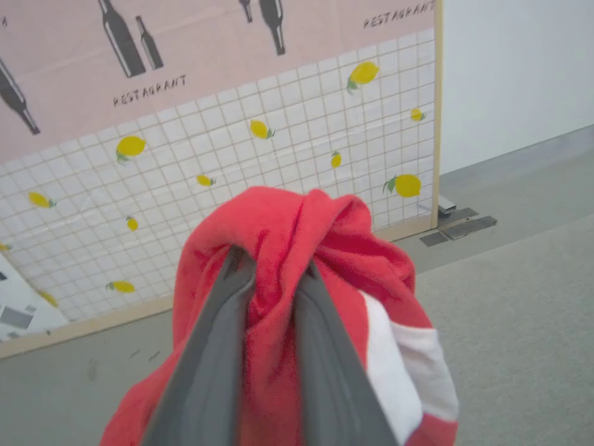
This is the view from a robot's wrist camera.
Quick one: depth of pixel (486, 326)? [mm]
384 mm.
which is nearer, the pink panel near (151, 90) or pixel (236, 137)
The pink panel near (151, 90).
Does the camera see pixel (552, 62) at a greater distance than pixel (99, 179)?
Yes.
